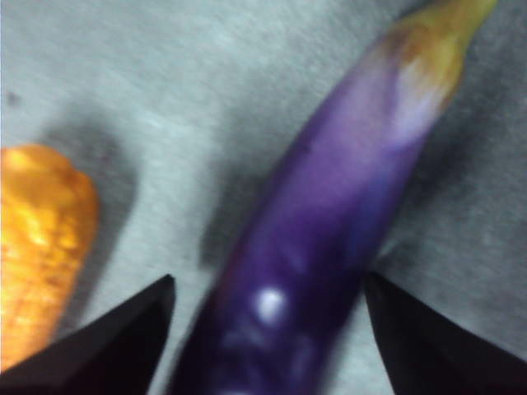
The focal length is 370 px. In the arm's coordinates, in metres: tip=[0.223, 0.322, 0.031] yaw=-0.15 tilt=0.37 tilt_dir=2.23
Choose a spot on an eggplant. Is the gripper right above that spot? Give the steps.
Eggplant: at (329, 230)
Where the gripper would land: (273, 285)
Gap right in the picture ≈ 0.020 m
Gap up in the picture ≈ 0.025 m
Picture right, in the arm's axes = (cos(yaw), sin(yaw)) = (cos(-0.15), sin(-0.15)) = (0.989, -0.149)
Picture up, in the arm's axes = (-sin(yaw), cos(yaw)) = (0.149, 0.989)
Move = gap right × picture right + gap up × picture up = 0.020 × (0.989, -0.149) + 0.025 × (0.149, 0.989) = (0.024, 0.022) m
Goal = tip + move = (0.223, 0.322) + (0.024, 0.022) = (0.247, 0.344) m
Distance to move = √(0.024² + 0.022²) = 0.033 m
Lined up (within 0.02 m)? 0.033 ≥ 0.02, so no
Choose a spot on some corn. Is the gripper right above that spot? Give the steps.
Corn: at (37, 247)
Where the gripper would land: (273, 285)
Gap right in the picture ≈ -0.073 m
Gap up in the picture ≈ 0.012 m
Picture right, in the arm's axes = (cos(yaw), sin(yaw)) = (cos(-0.15), sin(-0.15)) = (0.989, -0.149)
Picture up, in the arm's axes = (-sin(yaw), cos(yaw)) = (0.149, 0.989)
Move = gap right × picture right + gap up × picture up = -0.073 × (0.989, -0.149) + 0.012 × (0.149, 0.989) = (-0.070, 0.023) m
Goal = tip + move = (0.223, 0.322) + (-0.070, 0.023) = (0.153, 0.345) m
Distance to move = √((-0.070)² + 0.023²) = 0.074 m
Lined up (within 0.02 m)? 0.074 ≥ 0.02, so no
